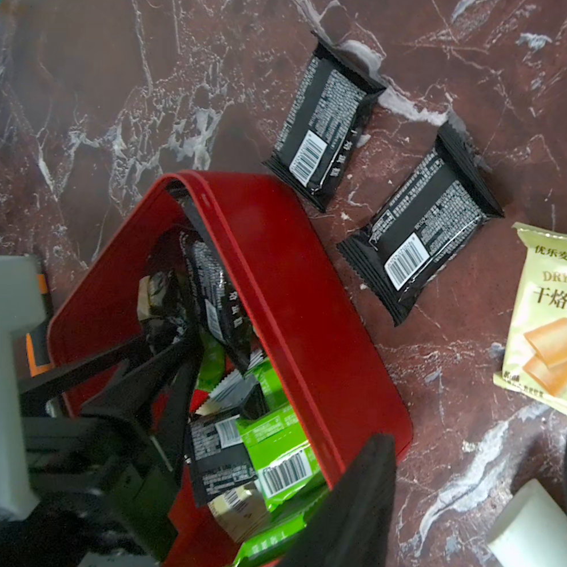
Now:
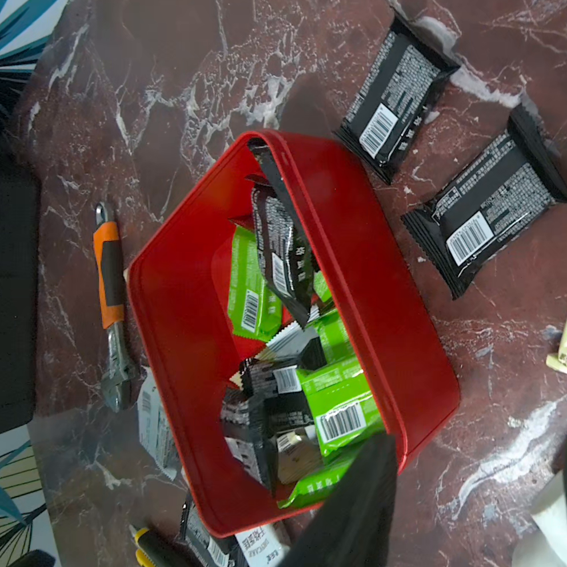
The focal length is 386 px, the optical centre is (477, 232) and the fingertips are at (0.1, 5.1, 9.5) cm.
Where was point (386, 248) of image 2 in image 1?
[324, 280]
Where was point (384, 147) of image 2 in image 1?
[316, 174]
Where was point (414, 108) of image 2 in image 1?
[342, 133]
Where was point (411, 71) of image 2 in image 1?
[337, 95]
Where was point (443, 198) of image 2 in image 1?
[378, 222]
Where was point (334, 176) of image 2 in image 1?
[263, 212]
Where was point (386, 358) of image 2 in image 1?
[325, 397]
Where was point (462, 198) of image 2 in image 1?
[396, 220]
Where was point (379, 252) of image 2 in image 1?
[315, 285]
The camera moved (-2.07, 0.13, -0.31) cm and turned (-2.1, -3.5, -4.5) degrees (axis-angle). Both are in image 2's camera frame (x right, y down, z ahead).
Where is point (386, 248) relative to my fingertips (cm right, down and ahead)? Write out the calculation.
Match in image 1: (324, 280)
Lens distortion: small
Without the rotation = (324, 280) rotated by (2.1, 3.5, 4.5) degrees = (348, 254)
Disparity in x = 348 - 386 = -38 px
Pixels from centre = 348 - 477 = -129 px
Depth = (focal length × move right - pixels from centre × move ahead) / disparity = (386 × (-2.07) - (-129) × (-0.31)) / (-38) = (-799.02 - 39.99) / (-38) = -839.01 / (-38) = 22.1 cm
Right of the camera = (x - centre x) × depth / focal length = (386 - 477) × 22.1 / 386 = -5.2 cm
Down from the camera = (y - centre y) × depth / focal length = (248 - 232) × 22.1 / 386 = 0.9 cm
From the fingertips = (right, down, depth) - fingertips = (-5.2, 0.9, 22.1) - (0.1, 5.1, 9.5) = (-5.3, -4.2, 12.6) cm
Between the fingers? no
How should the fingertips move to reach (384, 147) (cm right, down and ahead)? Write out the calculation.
Match in image 1: (316, 174)
Lens distortion: small
Without the rotation = (316, 174) rotated by (2.1, 3.5, 4.5) degrees = (347, 150)
Disparity in x = 347 - 384 = -37 px
Pixels from centre = 347 - 477 = -130 px
Depth = (focal length × move right - pixels from centre × move ahead) / disparity = (386 × (-2.07) - (-130) × (-0.31)) / (-37) = (-799.02 - 40.3) / (-37) = -839.32 / (-37) = 22.7 cm
Right of the camera ≈ -5.4 cm
Down from the camera ≈ -4.7 cm
From the fingertips = (right, down, depth) - fingertips = (-5.4, -4.7, 22.7) - (0.1, 5.1, 9.5) = (-5.5, -9.8, 13.2) cm
Between the fingers? no
